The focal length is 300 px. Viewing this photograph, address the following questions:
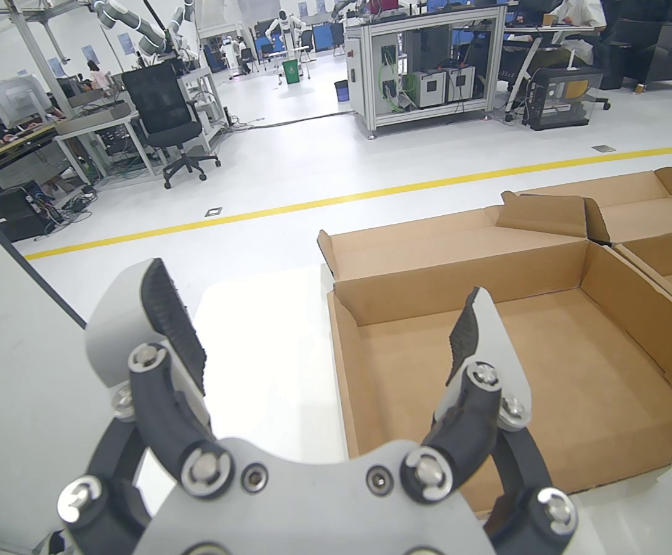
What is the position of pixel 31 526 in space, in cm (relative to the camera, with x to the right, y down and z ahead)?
(-37.9, 31.4, 30.3)

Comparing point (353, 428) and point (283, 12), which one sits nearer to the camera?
point (353, 428)

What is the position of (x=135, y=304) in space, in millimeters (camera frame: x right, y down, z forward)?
(-58, 8, 80)

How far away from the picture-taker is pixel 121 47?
11.208ft

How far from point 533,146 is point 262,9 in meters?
5.897

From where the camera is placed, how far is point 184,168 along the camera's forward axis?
3.084m

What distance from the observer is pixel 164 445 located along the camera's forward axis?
61mm

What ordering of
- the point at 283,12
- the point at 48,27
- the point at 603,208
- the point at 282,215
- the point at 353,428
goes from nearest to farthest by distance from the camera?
1. the point at 353,428
2. the point at 603,208
3. the point at 282,215
4. the point at 48,27
5. the point at 283,12

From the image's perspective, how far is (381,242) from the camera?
567 mm

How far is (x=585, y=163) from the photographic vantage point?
2.043 metres

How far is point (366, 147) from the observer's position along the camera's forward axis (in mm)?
2748

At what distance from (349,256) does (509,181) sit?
1970mm

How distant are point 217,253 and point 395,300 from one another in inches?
65.63

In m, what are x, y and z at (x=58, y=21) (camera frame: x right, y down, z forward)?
(-3.737, -3.459, 3.287)

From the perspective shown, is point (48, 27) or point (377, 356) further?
point (48, 27)

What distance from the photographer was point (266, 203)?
221.3 centimetres

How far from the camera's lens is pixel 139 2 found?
310.1cm

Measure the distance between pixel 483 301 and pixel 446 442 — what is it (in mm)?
63

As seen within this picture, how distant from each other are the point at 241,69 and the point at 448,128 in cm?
511.3

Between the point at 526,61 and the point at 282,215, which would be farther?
the point at 526,61

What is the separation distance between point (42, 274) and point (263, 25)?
619.6 centimetres

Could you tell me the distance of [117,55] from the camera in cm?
341.7

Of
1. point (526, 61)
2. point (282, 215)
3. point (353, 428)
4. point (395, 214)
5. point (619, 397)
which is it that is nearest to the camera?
point (353, 428)
